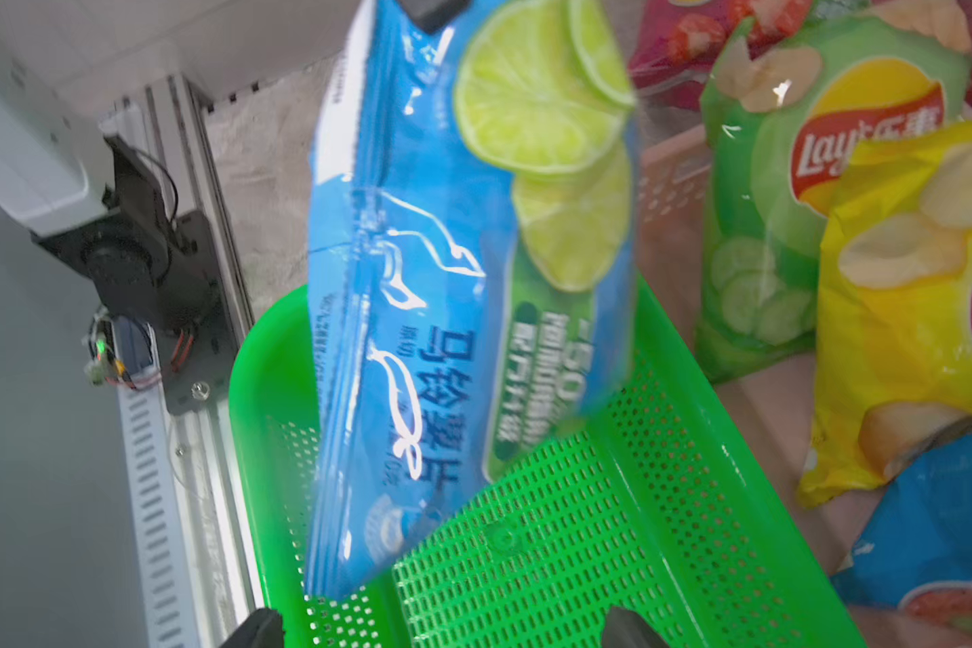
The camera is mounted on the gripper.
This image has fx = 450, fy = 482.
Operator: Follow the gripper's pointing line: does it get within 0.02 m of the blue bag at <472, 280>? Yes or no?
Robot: No
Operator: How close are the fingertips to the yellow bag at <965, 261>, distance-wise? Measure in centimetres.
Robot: 28.7 cm, roughly.
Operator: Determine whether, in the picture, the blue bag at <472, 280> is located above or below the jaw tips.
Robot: In the picture, the blue bag at <472, 280> is above the jaw tips.
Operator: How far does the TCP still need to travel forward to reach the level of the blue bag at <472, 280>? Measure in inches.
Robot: Looks like 1.9 in.
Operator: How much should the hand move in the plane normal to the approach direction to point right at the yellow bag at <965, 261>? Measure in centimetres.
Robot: Shift 24.2 cm to the right and 3.5 cm up.
